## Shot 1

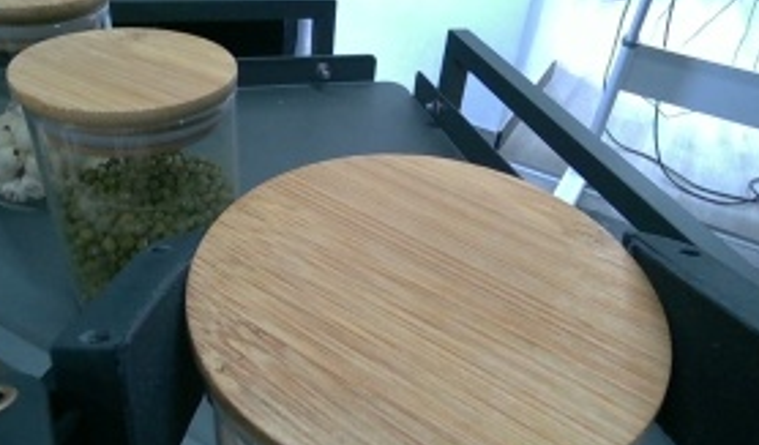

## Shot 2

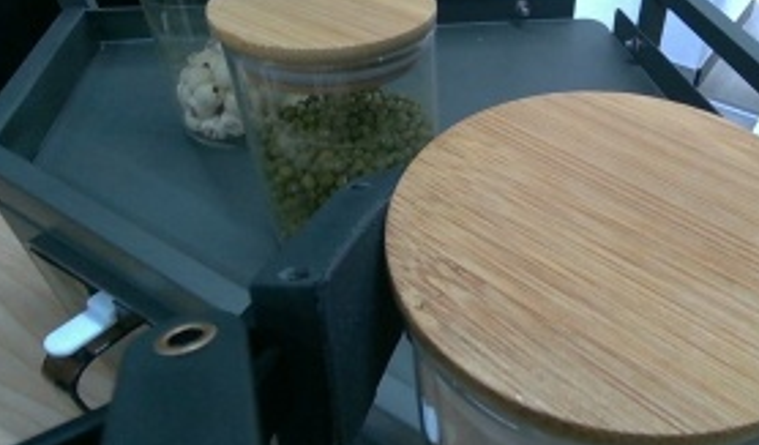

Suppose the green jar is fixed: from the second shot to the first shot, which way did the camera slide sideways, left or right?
right
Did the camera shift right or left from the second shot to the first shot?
right
